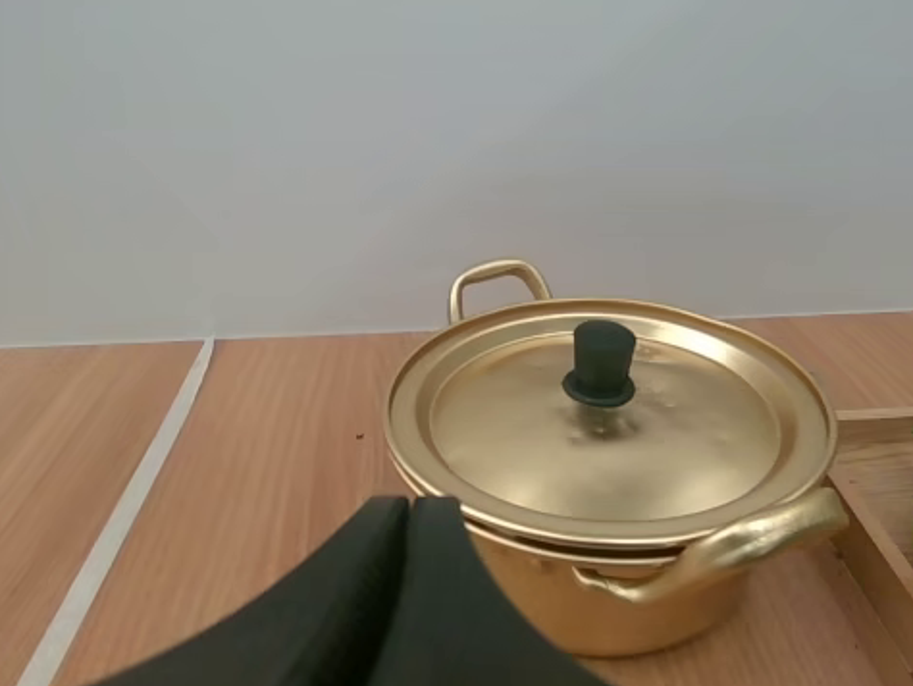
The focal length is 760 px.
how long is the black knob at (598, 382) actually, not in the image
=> Probably 3.2 centimeters.
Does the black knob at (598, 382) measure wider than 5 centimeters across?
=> No.
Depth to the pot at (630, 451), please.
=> Estimated at 26.1 centimeters.
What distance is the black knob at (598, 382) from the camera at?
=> It's 28.4 centimeters away.
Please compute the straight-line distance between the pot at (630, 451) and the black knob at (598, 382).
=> Somewhere around 3.3 centimeters.
